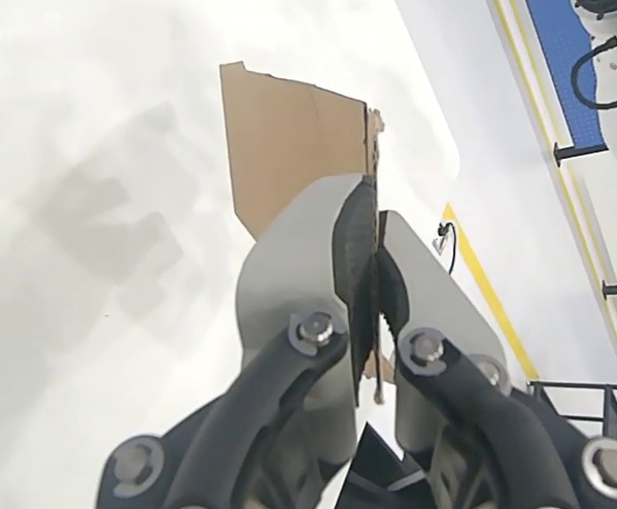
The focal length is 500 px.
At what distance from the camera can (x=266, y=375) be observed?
0.281 feet

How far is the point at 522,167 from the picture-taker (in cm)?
276.1

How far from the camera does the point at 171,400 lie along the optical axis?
358 millimetres

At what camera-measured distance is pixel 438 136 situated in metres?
0.715

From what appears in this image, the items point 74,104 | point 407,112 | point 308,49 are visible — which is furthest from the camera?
point 407,112

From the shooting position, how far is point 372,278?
121 mm

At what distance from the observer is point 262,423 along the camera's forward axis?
7.9 cm

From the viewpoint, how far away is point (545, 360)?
2.688 metres

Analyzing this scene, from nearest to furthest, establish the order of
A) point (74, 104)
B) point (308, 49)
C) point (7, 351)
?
1. point (7, 351)
2. point (74, 104)
3. point (308, 49)

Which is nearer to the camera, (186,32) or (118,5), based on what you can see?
(118,5)

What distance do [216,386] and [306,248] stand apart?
11.94 inches

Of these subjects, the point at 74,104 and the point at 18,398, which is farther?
the point at 74,104

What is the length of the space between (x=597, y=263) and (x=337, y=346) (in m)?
4.204

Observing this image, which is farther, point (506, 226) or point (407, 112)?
point (506, 226)

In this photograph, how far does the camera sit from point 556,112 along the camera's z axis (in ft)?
10.299

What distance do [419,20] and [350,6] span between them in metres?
1.661

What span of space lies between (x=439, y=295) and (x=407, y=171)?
55.5cm

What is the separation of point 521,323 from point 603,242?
1734mm

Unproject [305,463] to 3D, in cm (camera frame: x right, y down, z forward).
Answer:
(0.0, 3.8, 9.2)

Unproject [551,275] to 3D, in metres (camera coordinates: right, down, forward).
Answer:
(1.516, 0.140, 2.927)

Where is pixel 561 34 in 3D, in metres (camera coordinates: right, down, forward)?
(1.552, -1.355, 2.757)

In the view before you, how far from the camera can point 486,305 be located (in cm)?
219.2

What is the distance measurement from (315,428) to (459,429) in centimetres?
2.7
